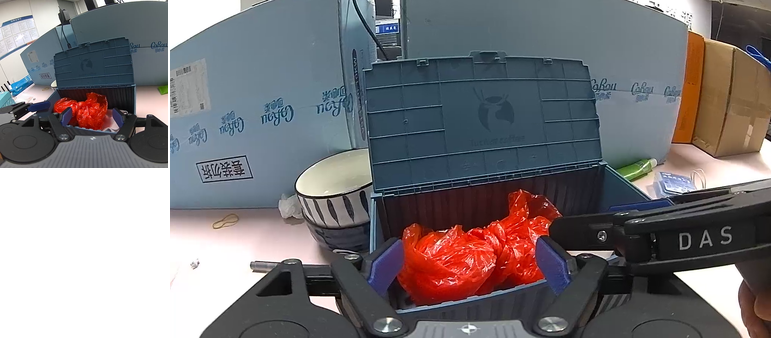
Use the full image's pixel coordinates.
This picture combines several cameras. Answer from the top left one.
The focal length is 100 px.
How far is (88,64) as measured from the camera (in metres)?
0.221

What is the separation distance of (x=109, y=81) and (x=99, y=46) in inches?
3.16

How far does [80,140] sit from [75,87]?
196 mm

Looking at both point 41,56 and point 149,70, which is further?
point 41,56

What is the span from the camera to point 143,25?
0.190 meters

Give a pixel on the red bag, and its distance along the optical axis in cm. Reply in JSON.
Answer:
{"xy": [83, 109], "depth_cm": 20.8}

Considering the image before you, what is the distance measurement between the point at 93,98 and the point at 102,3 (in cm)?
426.5

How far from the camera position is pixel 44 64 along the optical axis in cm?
48.4

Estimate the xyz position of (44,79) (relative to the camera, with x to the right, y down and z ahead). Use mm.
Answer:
(-246, -31, 570)

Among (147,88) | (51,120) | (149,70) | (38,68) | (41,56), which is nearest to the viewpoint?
(51,120)

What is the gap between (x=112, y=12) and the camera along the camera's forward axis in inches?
8.22

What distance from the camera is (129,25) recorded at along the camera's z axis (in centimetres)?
20.9

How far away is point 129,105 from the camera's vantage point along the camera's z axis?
0.662ft

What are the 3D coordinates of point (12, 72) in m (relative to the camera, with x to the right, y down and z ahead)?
(-1.525, -0.251, 1.607)

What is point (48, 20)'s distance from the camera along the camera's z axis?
7.355ft

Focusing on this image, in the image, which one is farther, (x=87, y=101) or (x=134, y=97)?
(x=87, y=101)

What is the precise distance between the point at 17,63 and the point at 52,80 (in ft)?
5.893

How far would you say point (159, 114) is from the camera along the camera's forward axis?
0.593ft
